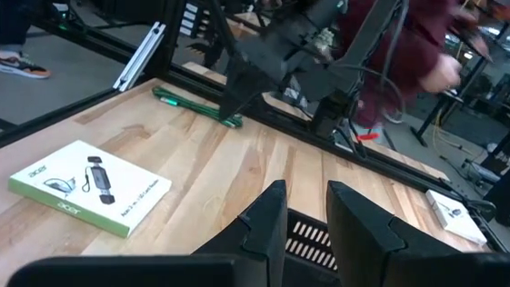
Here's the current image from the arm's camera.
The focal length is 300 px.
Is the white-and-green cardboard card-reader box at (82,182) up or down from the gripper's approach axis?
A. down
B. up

A

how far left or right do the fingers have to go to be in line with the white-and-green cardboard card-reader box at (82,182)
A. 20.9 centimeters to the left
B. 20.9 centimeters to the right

A

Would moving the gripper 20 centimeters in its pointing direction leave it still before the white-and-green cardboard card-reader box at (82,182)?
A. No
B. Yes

A

